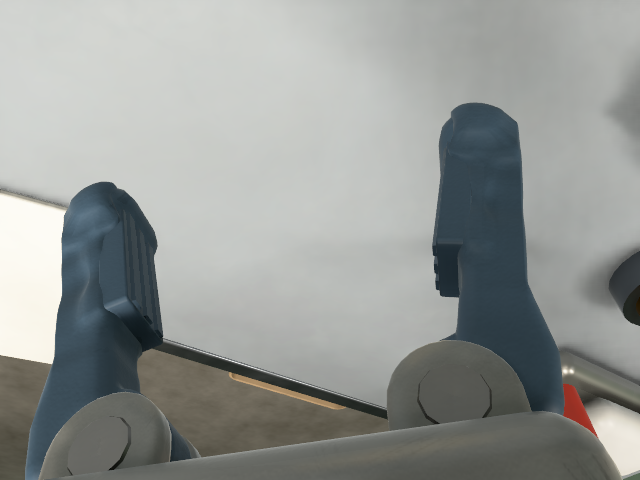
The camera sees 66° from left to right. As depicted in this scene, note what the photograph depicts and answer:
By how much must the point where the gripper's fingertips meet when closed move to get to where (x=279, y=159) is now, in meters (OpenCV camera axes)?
(-0.024, -0.048, 0.265)

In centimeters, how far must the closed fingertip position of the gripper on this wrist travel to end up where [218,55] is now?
24.0

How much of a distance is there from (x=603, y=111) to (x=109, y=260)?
0.385 meters

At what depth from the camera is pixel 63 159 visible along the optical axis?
0.378 metres

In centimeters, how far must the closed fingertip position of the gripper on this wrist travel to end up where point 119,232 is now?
4.1

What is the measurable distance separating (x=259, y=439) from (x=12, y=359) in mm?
1255

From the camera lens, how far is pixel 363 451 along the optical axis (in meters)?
0.048

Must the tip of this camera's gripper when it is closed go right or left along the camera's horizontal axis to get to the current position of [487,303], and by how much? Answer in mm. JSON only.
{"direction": "right", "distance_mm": 34}

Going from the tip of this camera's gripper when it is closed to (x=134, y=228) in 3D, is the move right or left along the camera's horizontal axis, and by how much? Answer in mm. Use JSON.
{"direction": "left", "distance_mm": 35}

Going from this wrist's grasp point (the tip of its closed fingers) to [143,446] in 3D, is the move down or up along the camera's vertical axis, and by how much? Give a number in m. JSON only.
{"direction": "down", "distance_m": 0.044}

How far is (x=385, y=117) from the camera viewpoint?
36.6 cm

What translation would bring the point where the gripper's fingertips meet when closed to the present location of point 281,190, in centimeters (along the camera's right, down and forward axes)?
(-2.4, -2.6, 28.7)

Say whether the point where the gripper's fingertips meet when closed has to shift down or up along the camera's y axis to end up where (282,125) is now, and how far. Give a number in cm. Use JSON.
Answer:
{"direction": "up", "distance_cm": 7.0}

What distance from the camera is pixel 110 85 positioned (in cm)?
33.9

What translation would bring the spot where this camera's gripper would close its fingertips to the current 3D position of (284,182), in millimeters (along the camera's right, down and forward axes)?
(-21, -32, 281)

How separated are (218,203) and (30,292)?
0.698 ft

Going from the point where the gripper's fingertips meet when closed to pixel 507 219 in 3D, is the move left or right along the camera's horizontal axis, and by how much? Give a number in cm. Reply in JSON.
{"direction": "right", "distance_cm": 4.1}

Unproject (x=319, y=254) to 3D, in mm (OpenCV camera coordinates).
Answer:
(0, 14, 463)

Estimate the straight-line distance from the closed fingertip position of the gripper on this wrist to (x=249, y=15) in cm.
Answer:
23.1

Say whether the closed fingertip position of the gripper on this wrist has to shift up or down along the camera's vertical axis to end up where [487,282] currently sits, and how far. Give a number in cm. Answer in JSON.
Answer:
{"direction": "down", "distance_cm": 2.2}
